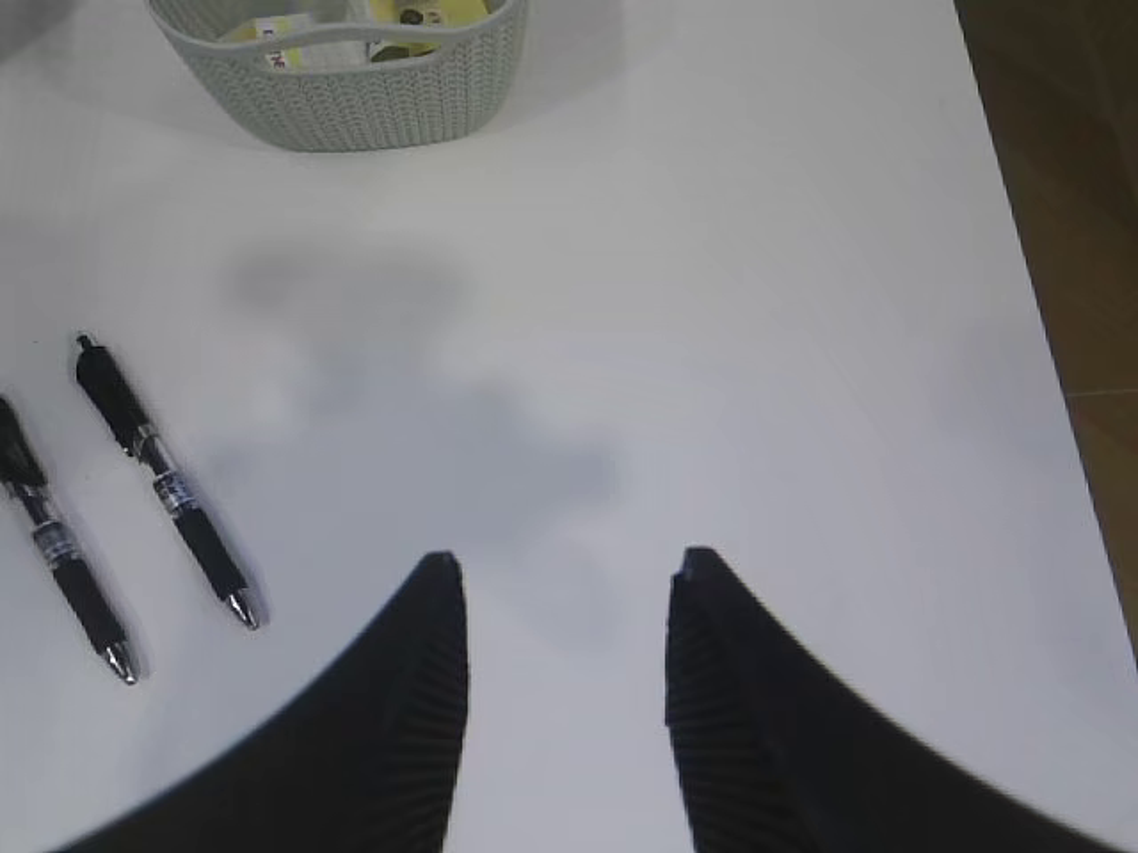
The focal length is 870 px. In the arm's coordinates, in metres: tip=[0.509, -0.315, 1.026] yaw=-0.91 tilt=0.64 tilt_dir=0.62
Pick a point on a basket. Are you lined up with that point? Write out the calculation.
Basket: at (338, 91)
Spot straight below the gripper: (536, 579)
Offset right in the image: about -0.079 m
Offset up in the image: about 0.193 m
Image right, in the arm's axes = (cos(yaw), sin(yaw)) = (cos(-0.91), sin(-0.91)) = (0.614, -0.790)
Image up, in the arm's axes = (-sin(yaw), cos(yaw)) = (0.790, 0.614)
Move = offset right * image right + offset up * image up = -0.079 * (0.614, -0.790) + 0.193 * (0.790, 0.614) = (0.104, 0.181) m
New position = tip + move = (0.509, -0.315) + (0.104, 0.181) = (0.613, -0.134) m
Distance to move = sqrt(0.104^2 + 0.181^2) = 0.209 m
Lined up (within 0.02 m)? 0.209 >= 0.02, so no
